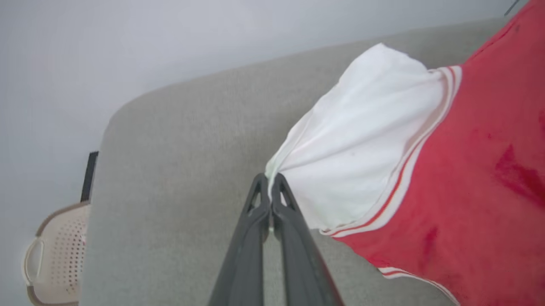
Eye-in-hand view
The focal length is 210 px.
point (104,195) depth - 0.302 m
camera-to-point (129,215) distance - 0.277 m
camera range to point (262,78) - 0.372 m
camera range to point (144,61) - 0.417 m
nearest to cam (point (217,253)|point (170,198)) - point (217,253)
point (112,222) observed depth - 0.278 m
